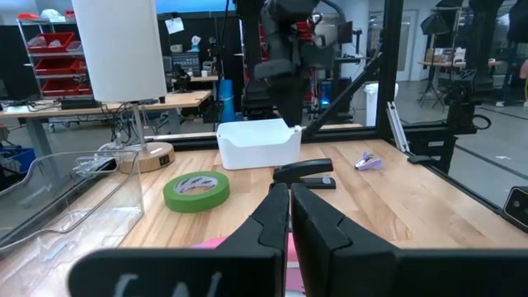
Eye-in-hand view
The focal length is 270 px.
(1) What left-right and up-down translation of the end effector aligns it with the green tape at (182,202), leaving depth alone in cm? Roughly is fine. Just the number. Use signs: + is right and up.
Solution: -15, -18
